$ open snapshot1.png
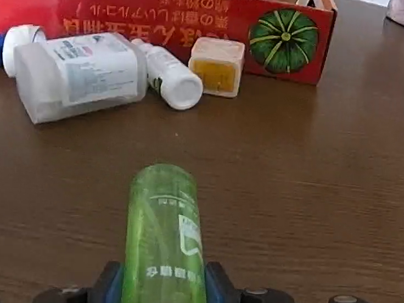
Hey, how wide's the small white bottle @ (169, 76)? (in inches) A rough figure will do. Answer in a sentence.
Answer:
I'd estimate 1 inch.
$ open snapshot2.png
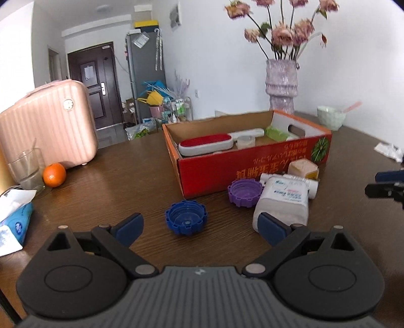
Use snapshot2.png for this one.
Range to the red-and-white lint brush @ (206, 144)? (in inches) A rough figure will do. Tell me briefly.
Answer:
Somewhere near 17 inches.
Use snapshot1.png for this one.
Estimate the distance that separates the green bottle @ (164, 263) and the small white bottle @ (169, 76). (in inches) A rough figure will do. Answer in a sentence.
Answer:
I get 7 inches.
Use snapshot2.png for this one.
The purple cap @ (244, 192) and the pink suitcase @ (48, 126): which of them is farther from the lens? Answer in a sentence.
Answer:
The pink suitcase is the more distant one.
